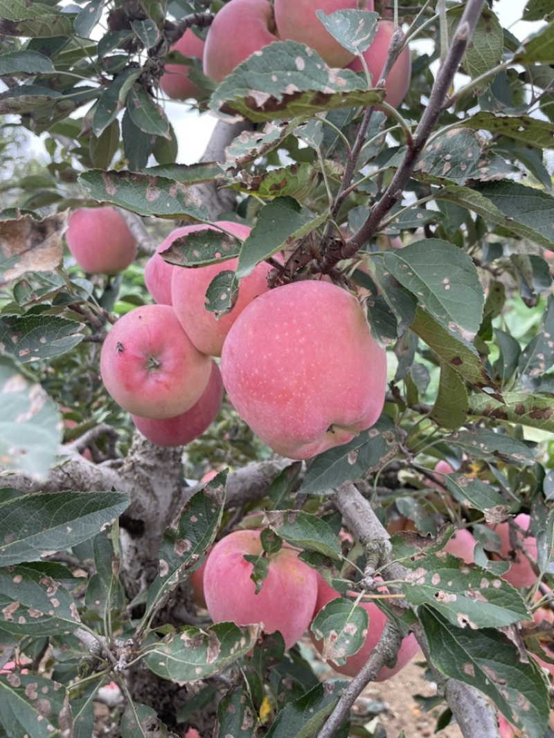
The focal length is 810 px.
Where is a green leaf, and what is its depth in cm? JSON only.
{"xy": [288, 86], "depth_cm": 40.9}
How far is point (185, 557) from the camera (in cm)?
58.7
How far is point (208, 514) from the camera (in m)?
0.58
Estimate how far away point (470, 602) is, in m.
0.47
